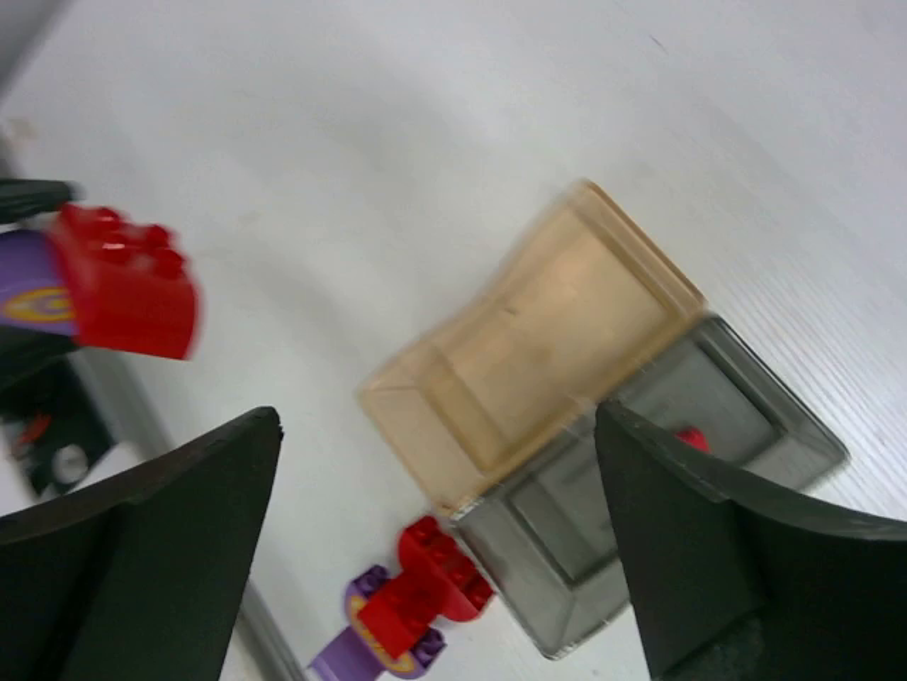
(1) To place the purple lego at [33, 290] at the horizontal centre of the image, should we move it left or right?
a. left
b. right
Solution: b. right
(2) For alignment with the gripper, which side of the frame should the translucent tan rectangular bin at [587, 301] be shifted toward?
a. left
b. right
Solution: a. left
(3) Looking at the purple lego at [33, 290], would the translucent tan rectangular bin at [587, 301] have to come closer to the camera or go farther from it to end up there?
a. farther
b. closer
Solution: b. closer
